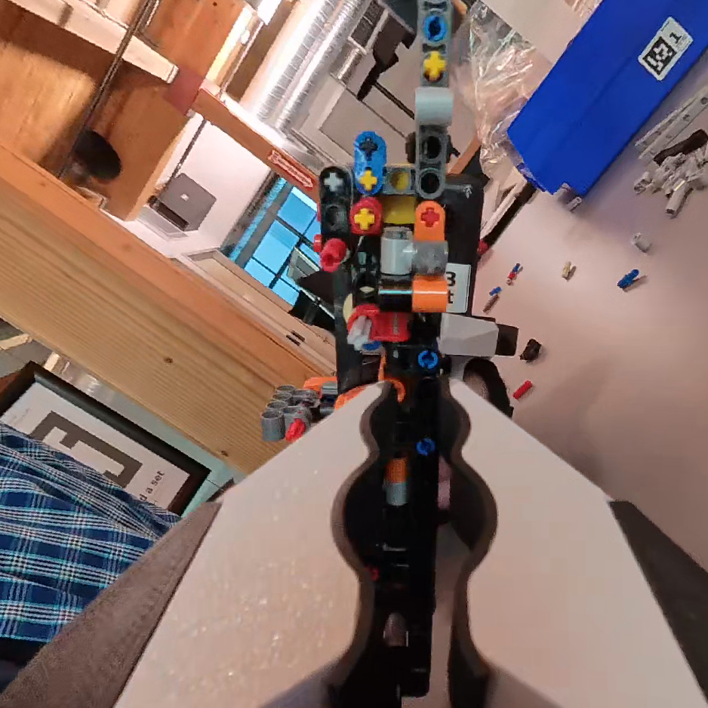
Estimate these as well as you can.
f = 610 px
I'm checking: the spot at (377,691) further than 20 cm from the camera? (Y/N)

N

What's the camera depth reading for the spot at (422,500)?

13.2 cm

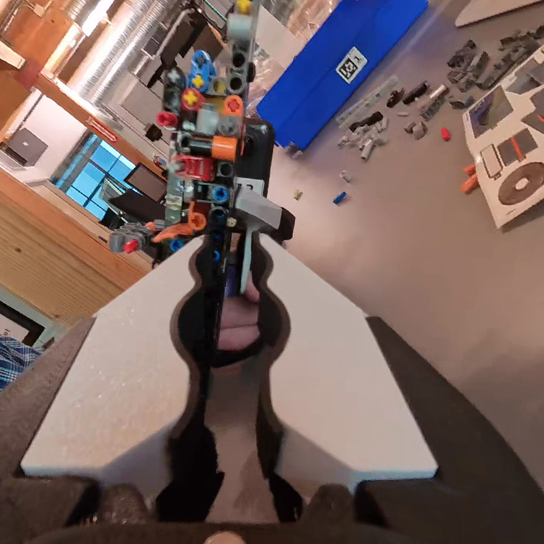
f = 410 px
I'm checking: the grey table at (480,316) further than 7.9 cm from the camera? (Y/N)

Y

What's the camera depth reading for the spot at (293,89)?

62.6 cm

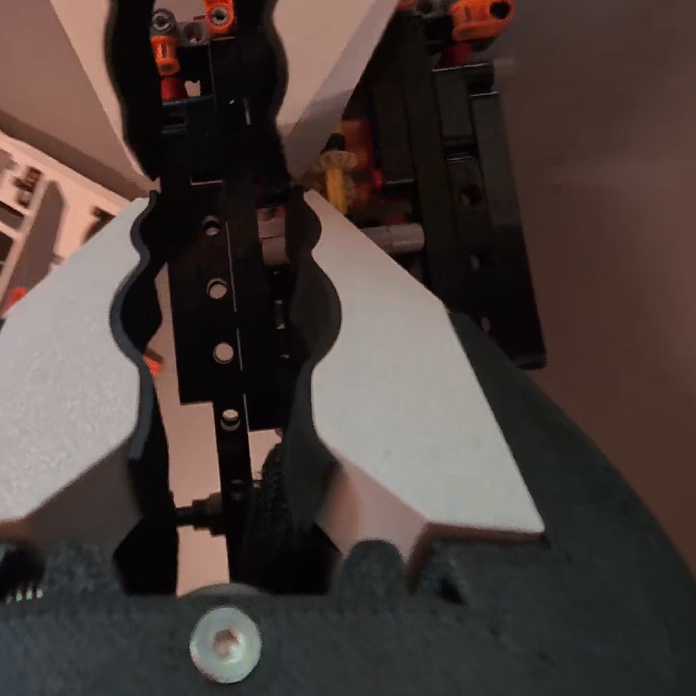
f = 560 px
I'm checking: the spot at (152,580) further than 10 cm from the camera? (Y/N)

Y

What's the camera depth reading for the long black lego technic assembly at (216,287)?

13.7 cm

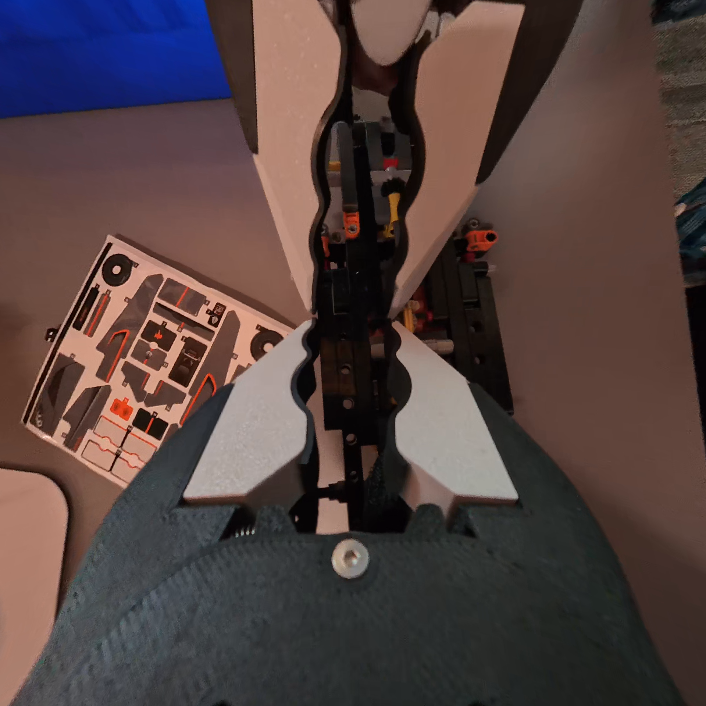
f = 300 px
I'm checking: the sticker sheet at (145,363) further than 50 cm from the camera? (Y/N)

N

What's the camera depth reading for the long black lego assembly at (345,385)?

13.8 cm

